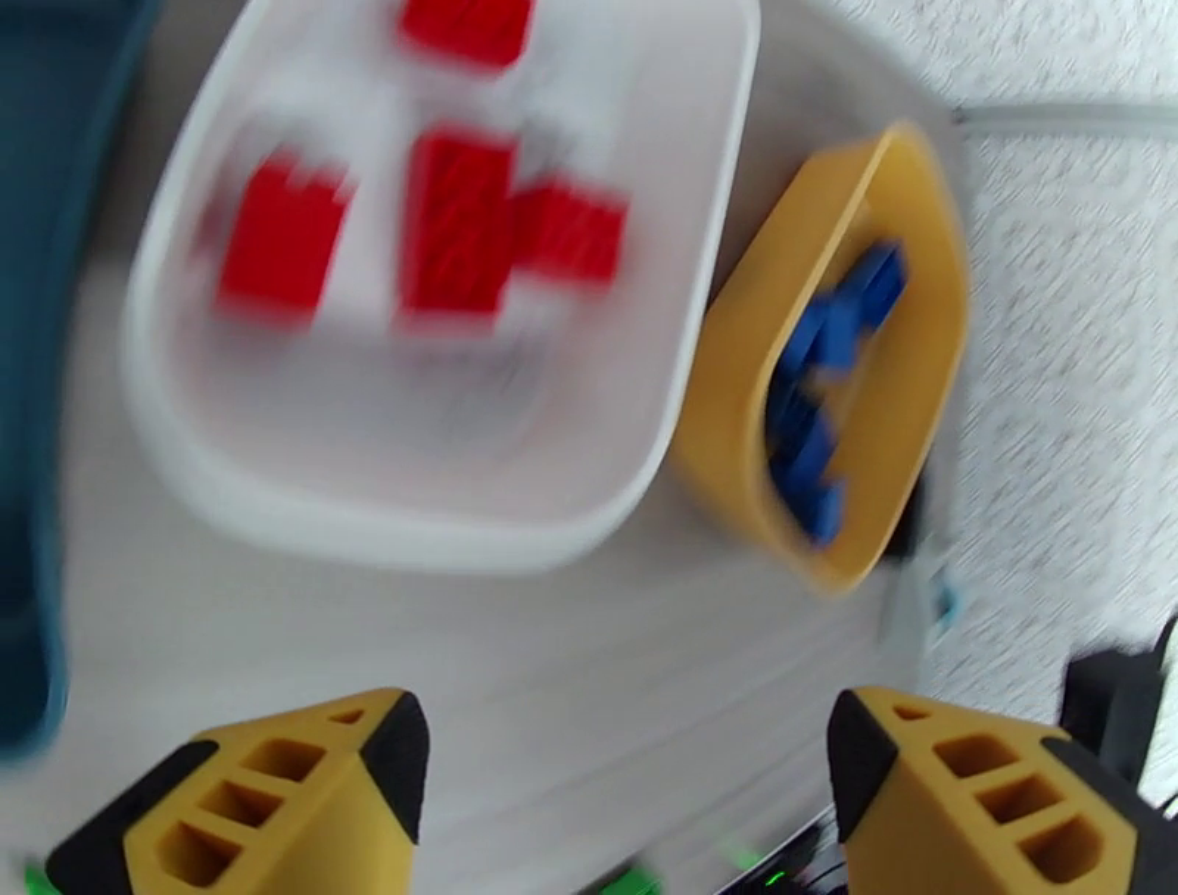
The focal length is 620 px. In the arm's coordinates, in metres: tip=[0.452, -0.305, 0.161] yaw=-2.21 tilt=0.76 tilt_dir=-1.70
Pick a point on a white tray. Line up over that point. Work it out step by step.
White tray: at (442, 530)
Spot straight below the gripper: (346, 533)
Offset right in the image ≈ 0.008 m
Offset up in the image ≈ 0.016 m
Image right, in the arm's axes = (cos(yaw), sin(yaw)) = (cos(-2.21), sin(-2.21)) = (-0.597, -0.803)
Image up, in the arm's axes = (-sin(yaw), cos(yaw)) = (0.803, -0.597)
Move = offset right * image right + offset up * image up = 0.008 * (-0.597, -0.803) + 0.016 * (0.803, -0.597) = (0.008, -0.016) m
Goal = tip + move = (0.452, -0.305) + (0.008, -0.016) = (0.460, -0.321) m
Length of the move = sqrt(0.008^2 + (-0.016)^2) = 0.018 m
Lined up before moving (within 0.02 m)? 0.018 < 0.02, so yes
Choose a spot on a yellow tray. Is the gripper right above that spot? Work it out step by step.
Yellow tray: at (753, 398)
Spot straight below the gripper: (346, 533)
Offset right in the image ≈ 0.130 m
Offset up in the image ≈ 0.044 m
Image right, in the arm's axes = (cos(yaw), sin(yaw)) = (cos(-2.21), sin(-2.21)) = (-0.597, -0.803)
Image up, in the arm's axes = (-sin(yaw), cos(yaw)) = (0.803, -0.597)
Move = offset right * image right + offset up * image up = 0.130 * (-0.597, -0.803) + 0.044 * (0.803, -0.597) = (-0.042, -0.131) m
Goal = tip + move = (0.452, -0.305) + (-0.042, -0.131) = (0.410, -0.436) m
Length of the move = sqrt((-0.042)^2 + (-0.131)^2) = 0.138 m
Lined up (within 0.02 m)? 0.138 >= 0.02, so no
